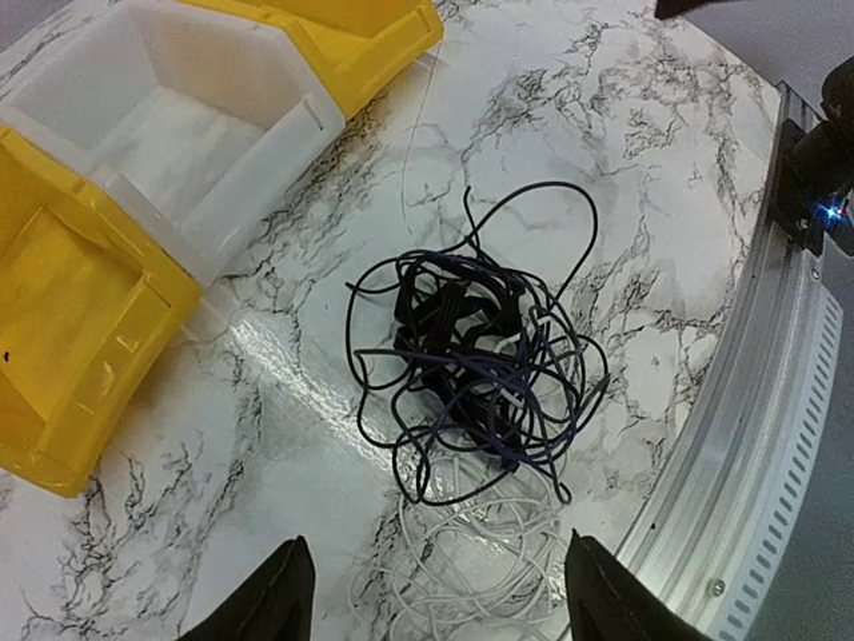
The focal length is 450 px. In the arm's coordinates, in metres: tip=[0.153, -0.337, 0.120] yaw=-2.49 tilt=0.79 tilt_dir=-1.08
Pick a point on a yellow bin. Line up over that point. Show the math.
Yellow bin: at (96, 299)
Going straight down, the gripper lands at: (403, 526)
Gap right in the picture ≈ -0.175 m
Gap up in the picture ≈ 0.105 m
Picture right, in the arm's axes = (cos(yaw), sin(yaw)) = (cos(-2.49), sin(-2.49)) = (-0.795, -0.606)
Picture up, in the arm's axes = (-sin(yaw), cos(yaw)) = (0.606, -0.795)
Move = gap right × picture right + gap up × picture up = -0.175 × (-0.795, -0.606) + 0.105 × (0.606, -0.795) = (0.203, 0.023) m
Target = tip + move = (0.153, -0.337) + (0.203, 0.023) = (0.356, -0.314) m
Length of the move = √(0.203² + 0.023²) = 0.204 m
Lined up before the move (within 0.02 m)? 0.204 ≥ 0.02, so no
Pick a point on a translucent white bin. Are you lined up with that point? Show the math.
Translucent white bin: at (188, 110)
Going straight down, the gripper lands at: (403, 526)
Gap right in the picture ≈ -0.154 m
Gap up in the picture ≈ 0.247 m
Picture right, in the arm's axes = (cos(yaw), sin(yaw)) = (cos(-2.49), sin(-2.49)) = (-0.795, -0.606)
Picture up, in the arm's axes = (-sin(yaw), cos(yaw)) = (0.606, -0.795)
Move = gap right × picture right + gap up × picture up = -0.154 × (-0.795, -0.606) + 0.247 × (0.606, -0.795) = (0.272, -0.103) m
Target = tip + move = (0.153, -0.337) + (0.272, -0.103) = (0.425, -0.440) m
Length of the move = √(0.272² + (-0.103)²) = 0.291 m
Lined up (within 0.02 m)? 0.291 ≥ 0.02, so no
